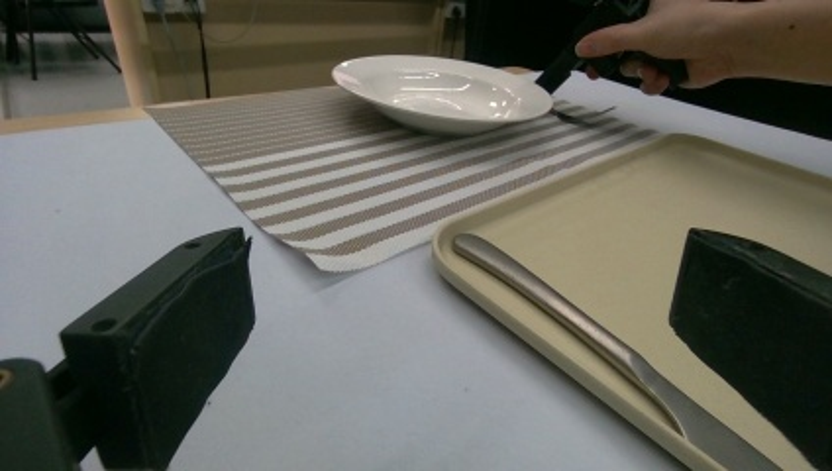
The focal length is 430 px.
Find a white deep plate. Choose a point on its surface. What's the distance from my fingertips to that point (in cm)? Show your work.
Where the fingertips would meet: pixel (453, 243), depth ~ 11.2 cm
White deep plate: pixel (432, 89), depth ~ 47.7 cm
Forward = object depth - fingertip depth = 47.7 - 11.2 = 36.5 cm
Right of the fingertips ~ 0.9 cm
Down from the fingertips ~ -16.6 cm
Total distance = sqrt(forward**2 + right**2 + down**2) = sqrt(36.5**2 + 0.9**2 + (-16.6)**2) = 40.1 cm
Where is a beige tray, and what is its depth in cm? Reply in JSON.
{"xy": [607, 214], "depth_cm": 29.2}
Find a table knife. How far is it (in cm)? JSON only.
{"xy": [587, 328], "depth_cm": 18.8}
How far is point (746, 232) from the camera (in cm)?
29.6
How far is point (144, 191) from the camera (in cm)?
25.7
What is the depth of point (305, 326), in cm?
18.3
